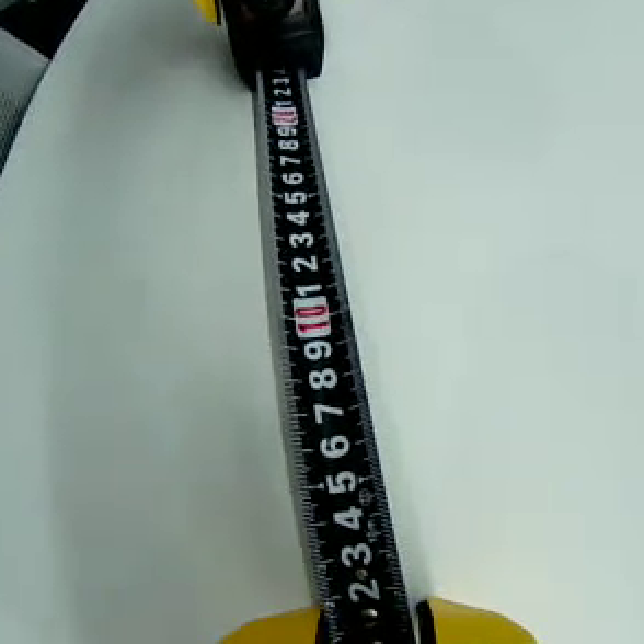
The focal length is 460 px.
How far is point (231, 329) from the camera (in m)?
0.154
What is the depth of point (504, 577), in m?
0.130
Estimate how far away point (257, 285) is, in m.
0.158
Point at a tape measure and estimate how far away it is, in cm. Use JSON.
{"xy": [340, 493], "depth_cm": 11.6}
